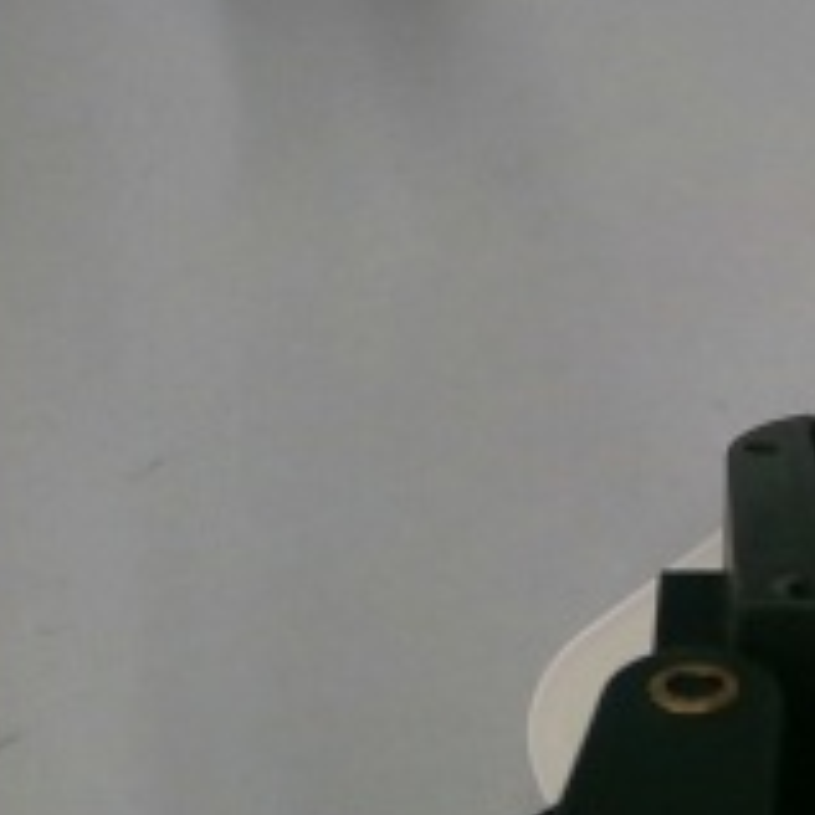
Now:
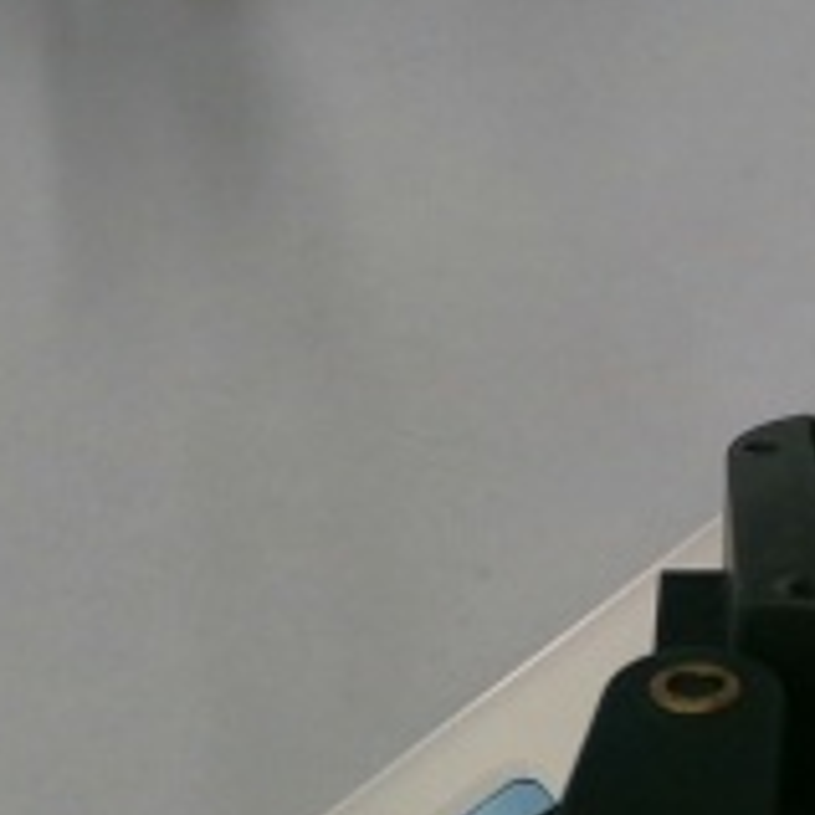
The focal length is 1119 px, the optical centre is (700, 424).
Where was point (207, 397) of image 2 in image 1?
[407, 249]
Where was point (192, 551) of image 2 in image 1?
[399, 393]
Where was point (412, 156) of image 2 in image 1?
[611, 23]
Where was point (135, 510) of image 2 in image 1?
[336, 356]
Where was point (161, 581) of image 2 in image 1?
[368, 422]
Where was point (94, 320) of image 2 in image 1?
[282, 178]
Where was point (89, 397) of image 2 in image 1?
[280, 250]
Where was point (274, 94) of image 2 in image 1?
out of view
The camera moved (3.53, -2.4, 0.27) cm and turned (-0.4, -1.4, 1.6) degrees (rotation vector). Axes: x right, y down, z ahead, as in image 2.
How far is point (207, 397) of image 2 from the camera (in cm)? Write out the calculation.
Same point in image 1: (407, 249)
Lens distortion: small
Without the rotation = (407, 249) rotated by (0.4, 1.4, -1.6) degrees = (431, 250)
Disparity in x = 431 - 207 = 224 px
Pixels from centre = 431 - 700 = -269 px
Depth = (focal length × move right - pixels from centre × move ahead) / disparity = (1119 × 3.53 - (-269) × 0.27) / 224 = (3950.07 - (-72.63)) / 224 = 4022.7 / 224 = 18.0 cm
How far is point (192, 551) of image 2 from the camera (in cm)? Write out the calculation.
Same point in image 1: (399, 393)
Lens distortion: small
Without the rotation = (399, 393) rotated by (0.4, 1.4, -1.6) degrees = (427, 393)
Disparity in x = 427 - 192 = 235 px
Pixels from centre = 427 - 700 = -273 px
Depth = (focal length × move right - pixels from centre × move ahead) / disparity = (1119 × 3.53 - (-273) × 0.27) / 235 = (3950.07 - (-73.71)) / 235 = 4023.78 / 235 = 17.1 cm
